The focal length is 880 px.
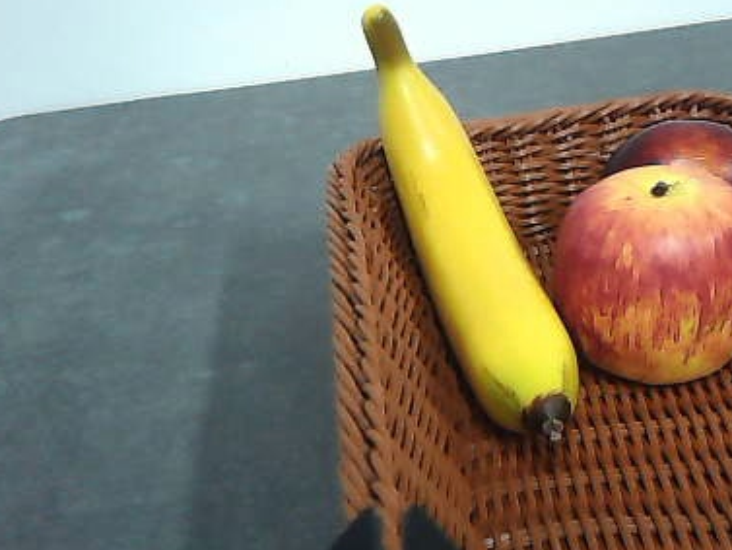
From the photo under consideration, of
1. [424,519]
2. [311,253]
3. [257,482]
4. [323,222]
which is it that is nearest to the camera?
[424,519]

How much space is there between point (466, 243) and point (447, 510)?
112 mm

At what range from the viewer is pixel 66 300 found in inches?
17.47

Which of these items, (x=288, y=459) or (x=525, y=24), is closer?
(x=288, y=459)

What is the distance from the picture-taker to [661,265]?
27.9cm

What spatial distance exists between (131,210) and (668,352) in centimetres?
34.8

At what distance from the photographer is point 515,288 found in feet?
0.983

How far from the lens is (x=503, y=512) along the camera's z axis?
0.888 ft

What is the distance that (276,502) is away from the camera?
299mm

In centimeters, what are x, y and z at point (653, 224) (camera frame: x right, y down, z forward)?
(9.3, -1.6, 28.4)

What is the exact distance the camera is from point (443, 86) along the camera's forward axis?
0.668m

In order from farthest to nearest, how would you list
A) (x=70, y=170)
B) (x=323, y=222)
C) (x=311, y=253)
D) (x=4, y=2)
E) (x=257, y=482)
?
1. (x=4, y=2)
2. (x=70, y=170)
3. (x=323, y=222)
4. (x=311, y=253)
5. (x=257, y=482)

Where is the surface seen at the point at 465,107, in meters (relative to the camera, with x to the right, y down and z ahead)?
(0.069, -0.116, 0.620)

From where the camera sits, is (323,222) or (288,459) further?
(323,222)

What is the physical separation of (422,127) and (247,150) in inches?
10.32

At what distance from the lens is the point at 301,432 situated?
0.330m

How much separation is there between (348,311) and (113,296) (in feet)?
0.663

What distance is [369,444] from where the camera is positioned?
8.89 inches

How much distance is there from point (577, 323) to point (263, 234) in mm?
224

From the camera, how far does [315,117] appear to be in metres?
0.645

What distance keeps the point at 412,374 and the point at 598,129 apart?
183 mm

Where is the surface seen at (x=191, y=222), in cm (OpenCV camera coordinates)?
(-9.9, -3.0, 50.6)

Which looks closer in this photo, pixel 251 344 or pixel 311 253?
pixel 251 344
